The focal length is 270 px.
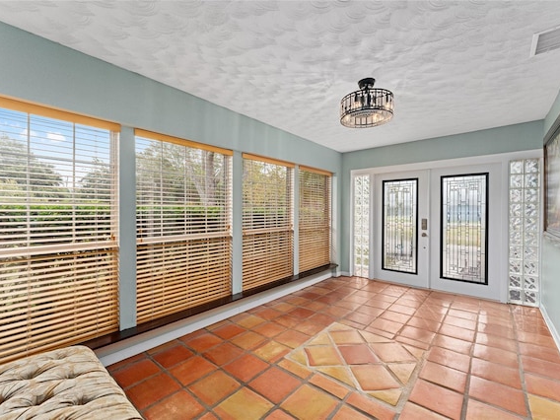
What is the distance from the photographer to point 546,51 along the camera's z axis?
2044mm

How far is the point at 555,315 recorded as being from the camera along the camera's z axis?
2.76 metres

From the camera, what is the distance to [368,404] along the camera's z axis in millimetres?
1847

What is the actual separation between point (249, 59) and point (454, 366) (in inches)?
121

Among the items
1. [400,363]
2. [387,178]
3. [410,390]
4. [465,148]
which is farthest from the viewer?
[387,178]

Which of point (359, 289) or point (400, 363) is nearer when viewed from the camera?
point (400, 363)

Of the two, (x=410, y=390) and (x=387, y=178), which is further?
(x=387, y=178)

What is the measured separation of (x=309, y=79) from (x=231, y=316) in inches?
110

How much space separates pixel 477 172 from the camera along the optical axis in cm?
404

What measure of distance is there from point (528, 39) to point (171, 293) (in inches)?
143

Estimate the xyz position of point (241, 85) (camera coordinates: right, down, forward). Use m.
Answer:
(-0.38, -1.21, 2.62)

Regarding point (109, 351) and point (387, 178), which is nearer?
point (109, 351)

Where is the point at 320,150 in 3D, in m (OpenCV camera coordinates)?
(0.73, -1.07, 4.84)

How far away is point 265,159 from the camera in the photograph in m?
3.81

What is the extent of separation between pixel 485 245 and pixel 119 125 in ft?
16.0

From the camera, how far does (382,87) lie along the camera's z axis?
8.53 feet

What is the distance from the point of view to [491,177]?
3.93 m

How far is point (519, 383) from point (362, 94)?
257cm

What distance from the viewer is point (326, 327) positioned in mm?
3018

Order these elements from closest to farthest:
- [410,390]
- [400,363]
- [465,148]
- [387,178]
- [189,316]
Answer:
1. [410,390]
2. [400,363]
3. [189,316]
4. [465,148]
5. [387,178]

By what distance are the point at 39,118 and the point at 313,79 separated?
221 cm

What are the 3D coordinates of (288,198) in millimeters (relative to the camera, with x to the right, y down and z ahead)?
(135, -182, 4320)

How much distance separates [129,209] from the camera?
8.04 ft
